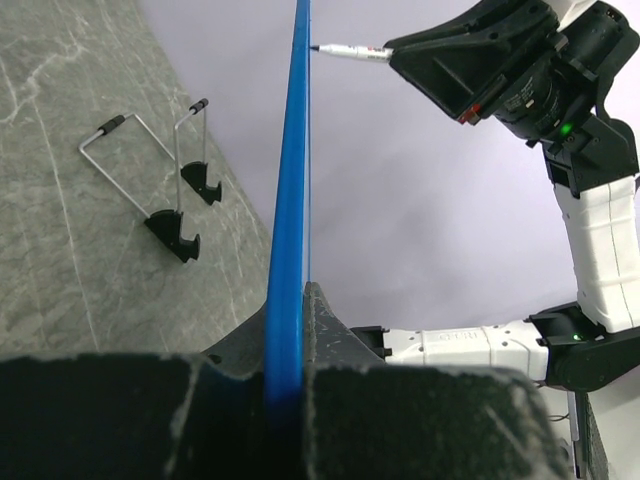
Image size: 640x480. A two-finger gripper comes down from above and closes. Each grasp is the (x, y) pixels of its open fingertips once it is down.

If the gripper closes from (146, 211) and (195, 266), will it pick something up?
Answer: Yes

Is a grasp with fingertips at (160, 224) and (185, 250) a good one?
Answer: No

